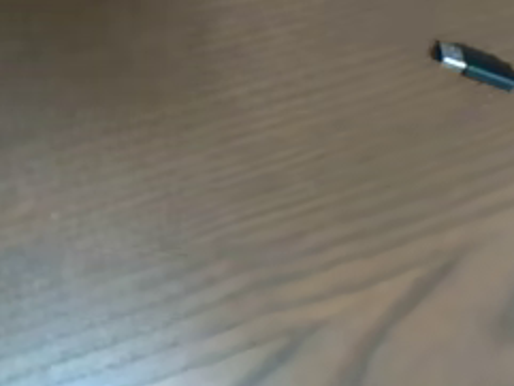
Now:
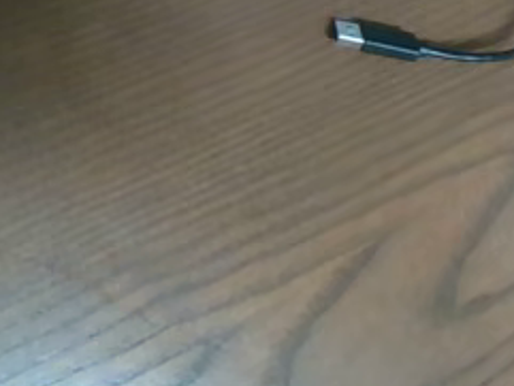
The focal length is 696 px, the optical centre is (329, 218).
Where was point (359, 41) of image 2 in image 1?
[461, 65]
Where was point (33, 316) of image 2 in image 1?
[142, 288]
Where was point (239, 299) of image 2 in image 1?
[326, 296]
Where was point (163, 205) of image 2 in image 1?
[268, 198]
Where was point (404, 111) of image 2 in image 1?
[492, 137]
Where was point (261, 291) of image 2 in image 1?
[346, 291]
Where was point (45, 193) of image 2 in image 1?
[166, 173]
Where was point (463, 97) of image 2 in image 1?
out of view
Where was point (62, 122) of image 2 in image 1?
[189, 109]
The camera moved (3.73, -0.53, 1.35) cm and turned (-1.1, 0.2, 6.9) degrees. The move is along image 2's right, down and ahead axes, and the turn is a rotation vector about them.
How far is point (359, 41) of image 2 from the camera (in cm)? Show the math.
Same point in image 1: (461, 65)
Lens distortion: small
With the camera's turn undone = (461, 65) rotated by (1.1, -0.2, -6.9) degrees = (439, 36)
Parallax in x = 439 - 359 = 80 px
Pixels from centre = 439 - 329 = 110 px
Depth = (focal length * move right - pixels from centre * move ahead) / parallax = (696 * 3.73 - 110 * 1.35) / 80 = (2596.08 - 148.5) / 80 = 2447.58 / 80 = 30.6 cm
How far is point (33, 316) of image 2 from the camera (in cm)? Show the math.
Same point in image 1: (142, 288)
Lens distortion: small
With the camera's turn undone = (142, 288) rotated by (1.1, -0.2, -6.9) degrees = (149, 297)
Parallax in x = 149 - 33 = 116 px
Pixels from centre = 149 - 329 = -180 px
Depth = (focal length * move right - pixels from centre * move ahead) / parallax = (696 * 3.73 - (-180) * 1.35) / 116 = (2596.08 - (-243)) / 116 = 2839.08 / 116 = 24.5 cm
